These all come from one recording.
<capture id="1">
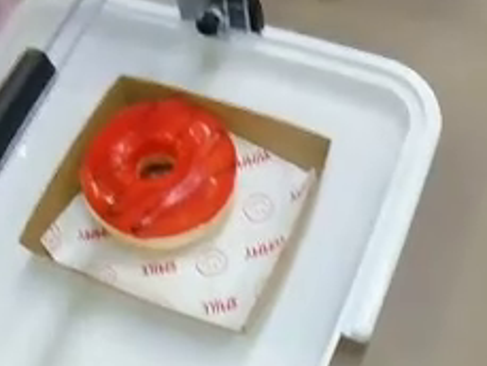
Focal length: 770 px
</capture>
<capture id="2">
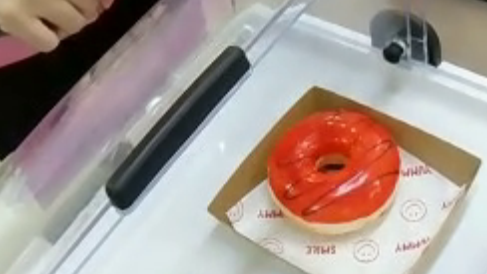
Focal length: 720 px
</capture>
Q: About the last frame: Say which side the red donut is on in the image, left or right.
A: right
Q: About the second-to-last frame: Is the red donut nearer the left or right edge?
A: left
